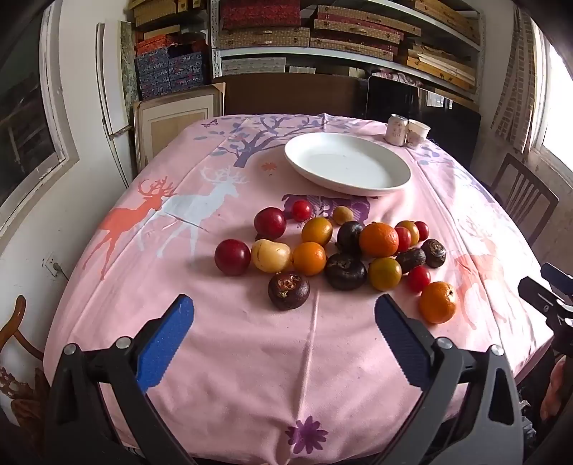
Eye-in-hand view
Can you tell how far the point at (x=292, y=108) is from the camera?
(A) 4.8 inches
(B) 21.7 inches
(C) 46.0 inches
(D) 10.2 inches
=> (C)
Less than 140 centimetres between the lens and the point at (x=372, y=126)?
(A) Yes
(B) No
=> (A)
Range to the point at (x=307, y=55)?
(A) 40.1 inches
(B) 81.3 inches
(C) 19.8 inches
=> (A)
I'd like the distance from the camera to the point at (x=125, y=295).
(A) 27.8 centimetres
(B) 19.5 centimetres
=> (B)
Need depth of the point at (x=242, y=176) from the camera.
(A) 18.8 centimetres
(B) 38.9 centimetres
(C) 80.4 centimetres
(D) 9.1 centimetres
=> (B)
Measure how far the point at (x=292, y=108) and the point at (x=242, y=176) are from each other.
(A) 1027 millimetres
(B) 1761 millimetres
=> (A)
